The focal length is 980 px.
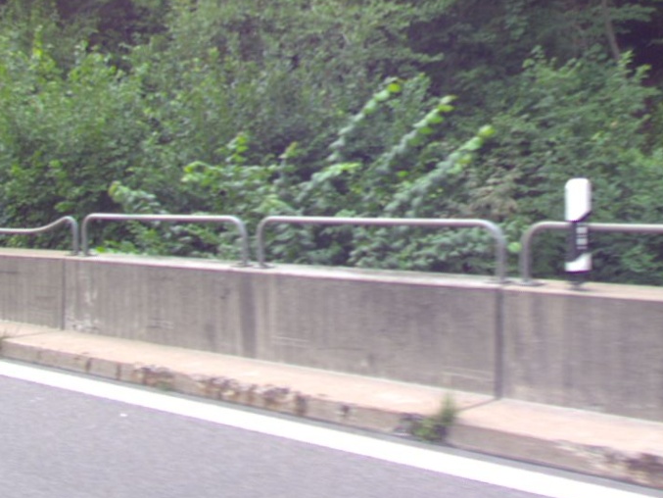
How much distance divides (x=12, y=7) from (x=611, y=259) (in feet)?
52.5

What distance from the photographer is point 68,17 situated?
24.8m

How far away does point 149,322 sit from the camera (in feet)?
28.2

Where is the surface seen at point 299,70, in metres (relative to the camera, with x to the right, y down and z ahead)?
(-0.48, -2.61, 14.51)

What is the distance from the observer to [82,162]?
1490 cm

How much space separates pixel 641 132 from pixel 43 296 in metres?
8.75

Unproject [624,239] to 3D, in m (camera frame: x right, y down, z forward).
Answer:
(3.92, -0.13, 13.12)

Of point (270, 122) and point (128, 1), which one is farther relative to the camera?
point (128, 1)

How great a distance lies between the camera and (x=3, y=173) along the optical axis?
16.4 metres

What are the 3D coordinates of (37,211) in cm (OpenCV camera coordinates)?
(-516, -66, 1714)

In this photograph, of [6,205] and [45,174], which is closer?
[45,174]

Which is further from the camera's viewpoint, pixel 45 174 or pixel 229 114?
pixel 45 174

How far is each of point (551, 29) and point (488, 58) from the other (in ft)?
7.13

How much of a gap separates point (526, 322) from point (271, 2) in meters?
8.26

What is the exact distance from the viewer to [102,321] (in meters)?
9.17

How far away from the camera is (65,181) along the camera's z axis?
14.9 m

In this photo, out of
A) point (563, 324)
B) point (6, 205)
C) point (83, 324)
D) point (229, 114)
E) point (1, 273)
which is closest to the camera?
point (563, 324)

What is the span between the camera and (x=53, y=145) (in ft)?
51.3

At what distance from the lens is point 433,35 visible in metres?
20.7

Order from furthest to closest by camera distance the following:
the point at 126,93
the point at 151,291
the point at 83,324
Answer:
1. the point at 126,93
2. the point at 83,324
3. the point at 151,291

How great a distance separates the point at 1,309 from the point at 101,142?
5.14m

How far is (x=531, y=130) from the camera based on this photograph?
16.2m

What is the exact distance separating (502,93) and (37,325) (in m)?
9.60
